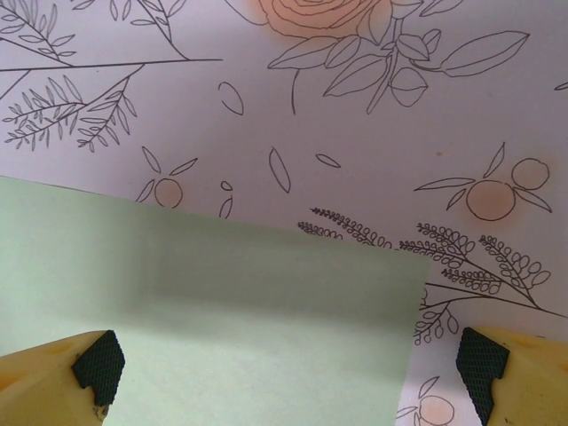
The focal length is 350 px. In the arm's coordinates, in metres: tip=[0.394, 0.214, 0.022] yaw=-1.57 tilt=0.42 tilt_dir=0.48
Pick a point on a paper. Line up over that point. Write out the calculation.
Paper: at (248, 337)
Spot straight below the gripper: (296, 332)
Offset right in the image ≈ -0.015 m
Offset up in the image ≈ -0.003 m
Image right, in the arm's axes = (cos(yaw), sin(yaw)) = (cos(-1.57), sin(-1.57)) = (0.001, -1.000)
Image up, in the arm's axes = (-sin(yaw), cos(yaw)) = (1.000, 0.001)
Move = offset right × image right + offset up × image up = -0.015 × (0.001, -1.000) + (-0.003) × (1.000, 0.001) = (-0.003, 0.015) m
Target = tip + move = (0.394, 0.214) + (-0.003, 0.015) = (0.391, 0.229) m
Distance to move = √((-0.003)² + 0.015²) = 0.015 m
Already lined up (within 0.02 m)? 0.015 < 0.02, so yes
